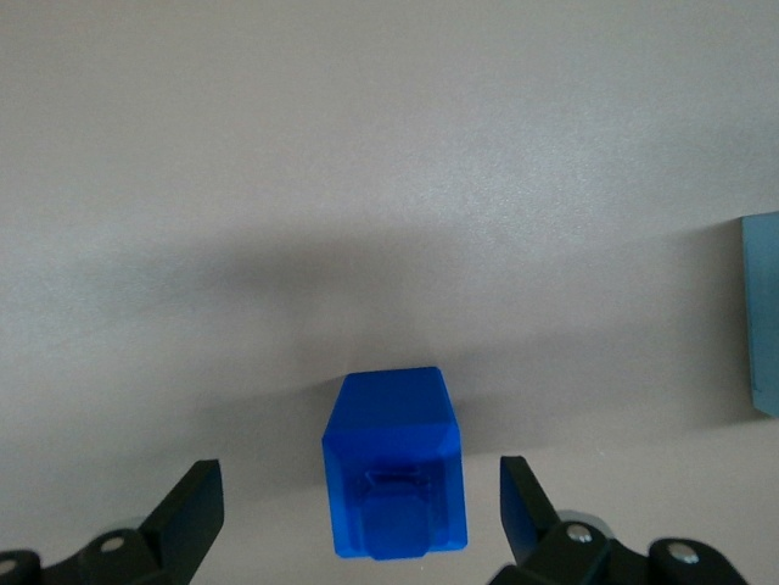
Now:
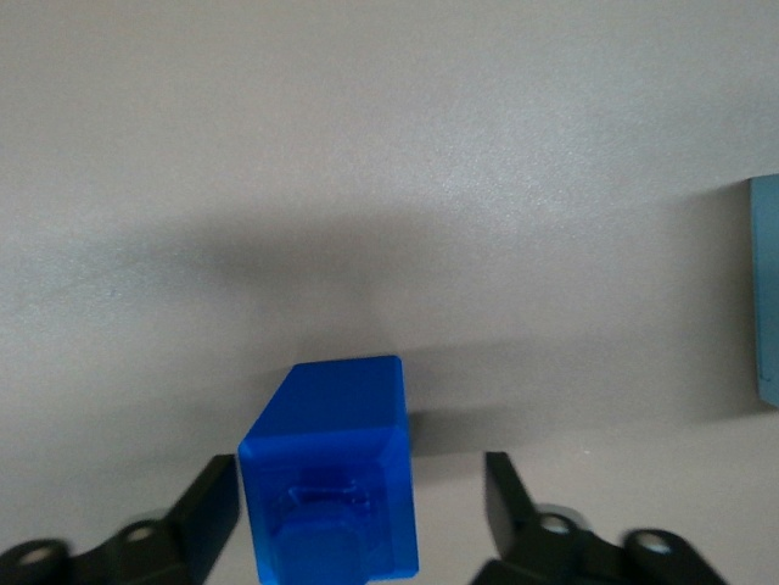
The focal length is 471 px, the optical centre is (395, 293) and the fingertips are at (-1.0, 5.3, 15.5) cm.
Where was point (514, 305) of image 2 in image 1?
[538, 322]
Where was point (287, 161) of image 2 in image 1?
[313, 179]
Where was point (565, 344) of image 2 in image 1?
[583, 357]
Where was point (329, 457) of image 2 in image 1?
[396, 447]
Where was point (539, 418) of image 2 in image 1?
[560, 423]
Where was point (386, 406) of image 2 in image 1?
[439, 407]
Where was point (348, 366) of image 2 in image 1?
[395, 373]
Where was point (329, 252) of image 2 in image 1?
[363, 267]
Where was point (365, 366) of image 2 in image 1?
[412, 375]
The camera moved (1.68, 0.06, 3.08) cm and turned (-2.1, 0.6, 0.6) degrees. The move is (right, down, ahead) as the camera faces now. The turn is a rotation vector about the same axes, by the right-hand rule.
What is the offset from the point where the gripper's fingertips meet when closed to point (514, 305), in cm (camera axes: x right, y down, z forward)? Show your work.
Match in image 1: (538, 322)
Lens distortion: small
With the camera's turn undone = (538, 322) rotated by (2.1, -0.6, -0.6) degrees = (533, 303)
Shift in x = 533 − 514 = 19 px
Pixels from centre = 533 − 395 = 138 px
Depth = (focal length × move right − pixels from centre × move ahead) ÷ shift = (471 × 1.68 − 138 × 3.08) ÷ 19 = (791.28 − 425.04) ÷ 19 = 366.24 ÷ 19 = 19.3 cm
Right of the camera = (x − centre x) × depth ÷ focal length = (514 − 395) × 19.3 ÷ 471 = 4.9 cm
Down from the camera = (y − centre y) × depth ÷ focal length = (305 − 293) × 19.3 ÷ 471 = 0.5 cm
Offset = (right, down, depth) − fingertips = (4.9, 0.5, 19.3) − (-1.0, 5.3, 15.5) = (5.9, -4.8, 3.8) cm
Between the fingers? no
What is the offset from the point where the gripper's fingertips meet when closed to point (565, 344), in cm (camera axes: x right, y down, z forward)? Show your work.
Match in image 1: (583, 357)
Lens distortion: small, but there's too little parallax to triangulate reliably
Depth by eye ≈ 19.1 cm
Right of the camera = (x − centre x) × depth ÷ focal length = (565 − 395) × 19.1 ÷ 471 = 6.9 cm
Down from the camera = (y − centre y) × depth ÷ focal length = (344 − 293) × 19.1 ÷ 471 = 2.1 cm
Offset = (right, down, depth) − fingertips = (6.9, 2.1, 19.1) − (-1.0, 5.3, 15.5) = (7.9, -3.2, 3.6) cm
Between the fingers? no
